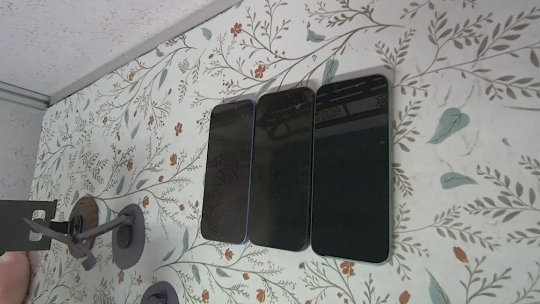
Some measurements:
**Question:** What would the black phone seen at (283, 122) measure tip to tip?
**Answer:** 5.7 inches.

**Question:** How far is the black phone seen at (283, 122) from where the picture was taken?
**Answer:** 12.5 inches.

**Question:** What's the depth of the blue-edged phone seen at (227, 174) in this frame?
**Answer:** 13.8 inches.

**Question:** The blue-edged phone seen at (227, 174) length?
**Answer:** 5.7 inches.

